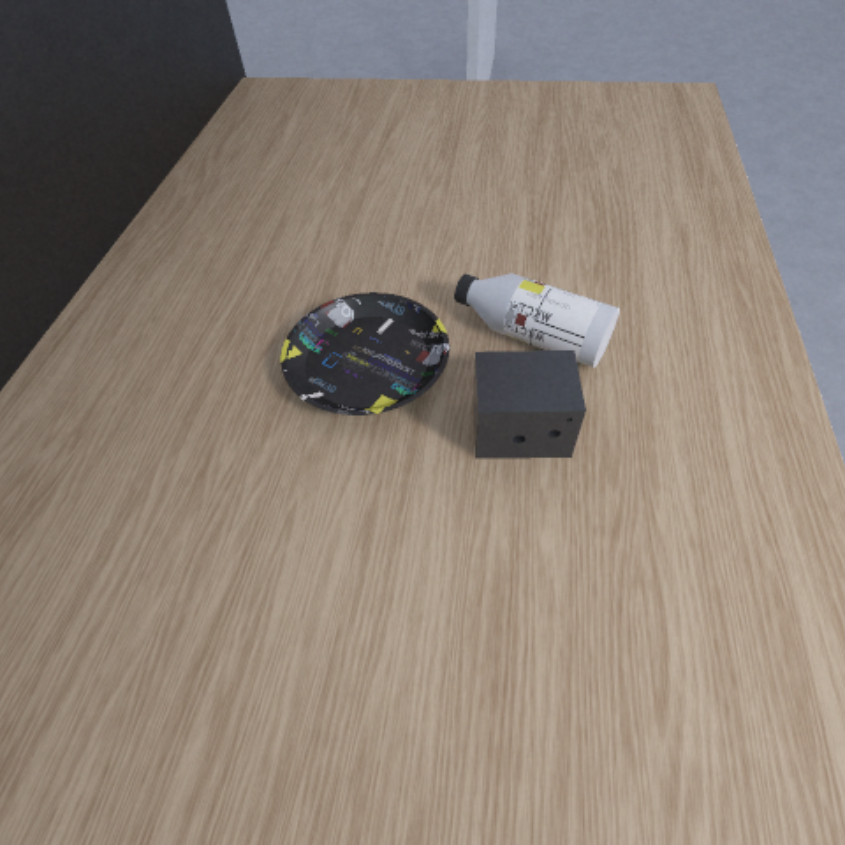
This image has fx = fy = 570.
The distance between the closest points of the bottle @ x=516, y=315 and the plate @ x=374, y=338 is 0.026 metres.
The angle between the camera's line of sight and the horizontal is 53 deg.
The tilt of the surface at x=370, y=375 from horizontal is 0 deg.
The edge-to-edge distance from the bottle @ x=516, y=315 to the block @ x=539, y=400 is 0.035 metres.
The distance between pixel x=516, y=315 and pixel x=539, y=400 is 0.123 metres.
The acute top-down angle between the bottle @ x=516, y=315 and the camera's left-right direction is 31 deg.
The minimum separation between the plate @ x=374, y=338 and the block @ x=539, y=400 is 0.033 metres.
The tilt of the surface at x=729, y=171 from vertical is 90 deg.
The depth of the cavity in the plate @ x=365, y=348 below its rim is 0.015 metres.
